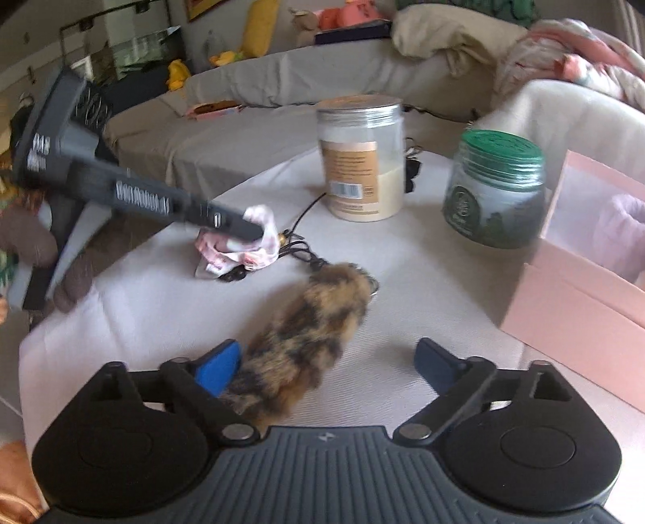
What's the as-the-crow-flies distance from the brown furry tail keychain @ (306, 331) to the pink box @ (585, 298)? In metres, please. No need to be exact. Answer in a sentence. The Euclidean distance from the brown furry tail keychain @ (306, 331) to the pink box @ (585, 298) measures 0.14 meters.
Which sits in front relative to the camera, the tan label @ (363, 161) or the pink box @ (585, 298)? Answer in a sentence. Of the tan label @ (363, 161) and the pink box @ (585, 298), the one in front from the camera's view is the pink box.
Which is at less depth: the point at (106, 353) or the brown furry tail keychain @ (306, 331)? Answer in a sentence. Of the two, the point at (106, 353) and the brown furry tail keychain @ (306, 331), the one nearest the camera is the brown furry tail keychain @ (306, 331).
